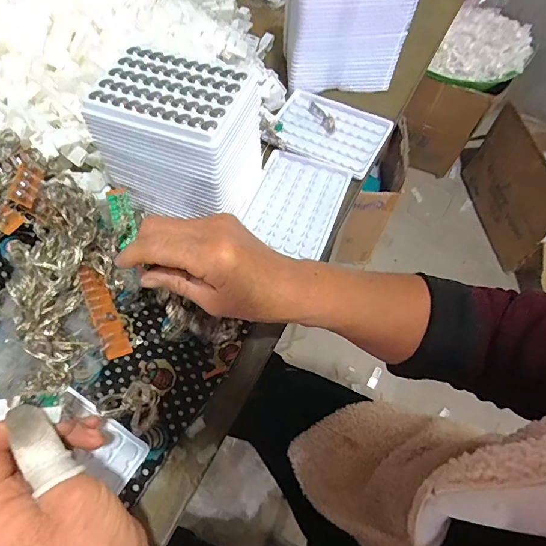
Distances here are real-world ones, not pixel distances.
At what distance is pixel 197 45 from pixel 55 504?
465 mm

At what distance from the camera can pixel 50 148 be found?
42.7 cm

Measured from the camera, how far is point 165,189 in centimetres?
39.4

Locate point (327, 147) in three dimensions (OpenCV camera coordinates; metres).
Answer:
(0.061, -0.144, 0.484)

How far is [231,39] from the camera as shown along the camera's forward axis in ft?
1.723

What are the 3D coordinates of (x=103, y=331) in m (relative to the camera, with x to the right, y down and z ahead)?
(-0.149, 0.051, 0.353)

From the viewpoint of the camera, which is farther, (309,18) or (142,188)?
(309,18)

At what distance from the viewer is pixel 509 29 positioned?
1207 mm

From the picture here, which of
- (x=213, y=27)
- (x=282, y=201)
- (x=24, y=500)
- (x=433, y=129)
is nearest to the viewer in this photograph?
(x=24, y=500)

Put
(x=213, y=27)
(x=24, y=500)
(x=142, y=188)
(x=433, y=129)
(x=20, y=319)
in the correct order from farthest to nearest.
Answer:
(x=433, y=129), (x=213, y=27), (x=142, y=188), (x=20, y=319), (x=24, y=500)

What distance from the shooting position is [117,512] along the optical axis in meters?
0.228

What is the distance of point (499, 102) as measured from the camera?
1192mm

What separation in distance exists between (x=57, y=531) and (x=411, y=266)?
1148 mm

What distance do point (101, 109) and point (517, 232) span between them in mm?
1176

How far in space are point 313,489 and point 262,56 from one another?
553mm

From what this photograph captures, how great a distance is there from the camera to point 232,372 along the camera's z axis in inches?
13.97

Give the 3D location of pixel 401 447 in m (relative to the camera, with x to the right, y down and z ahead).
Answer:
(0.137, 0.188, 0.447)

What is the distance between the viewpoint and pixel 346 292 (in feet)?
1.056

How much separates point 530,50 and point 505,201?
0.402 meters

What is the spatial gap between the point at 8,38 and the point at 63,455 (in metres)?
0.433

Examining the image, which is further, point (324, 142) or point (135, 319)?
point (324, 142)

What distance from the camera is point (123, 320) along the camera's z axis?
1.214ft
